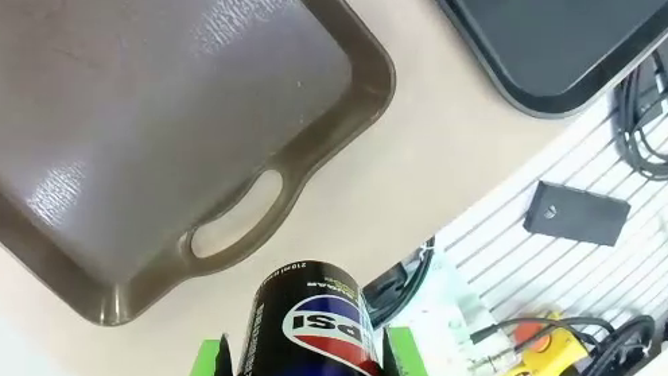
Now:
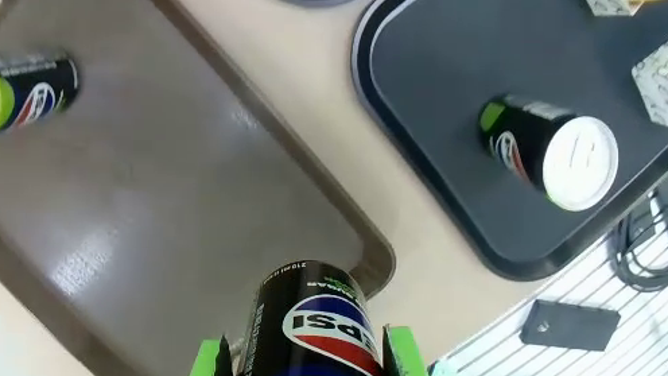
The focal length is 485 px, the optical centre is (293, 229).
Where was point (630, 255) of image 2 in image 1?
[639, 134]
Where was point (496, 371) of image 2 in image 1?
[500, 266]
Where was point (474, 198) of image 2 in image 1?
[483, 11]
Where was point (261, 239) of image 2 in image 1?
[223, 61]
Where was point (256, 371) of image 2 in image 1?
on the gripper
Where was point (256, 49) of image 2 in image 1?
out of view
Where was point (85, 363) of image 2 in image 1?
[11, 250]
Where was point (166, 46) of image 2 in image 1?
out of view
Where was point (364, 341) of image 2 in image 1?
on the gripper
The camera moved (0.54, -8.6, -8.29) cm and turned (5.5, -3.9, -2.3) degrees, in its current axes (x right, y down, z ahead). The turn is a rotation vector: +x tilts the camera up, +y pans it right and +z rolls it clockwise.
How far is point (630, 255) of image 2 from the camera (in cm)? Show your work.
In image 1: (639, 134)
Lens distortion: too large to triangulate
Depth ≈ 53.6 cm
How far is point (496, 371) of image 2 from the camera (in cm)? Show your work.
In image 1: (500, 266)
Lens distortion: too large to triangulate
Depth ≈ 61.2 cm
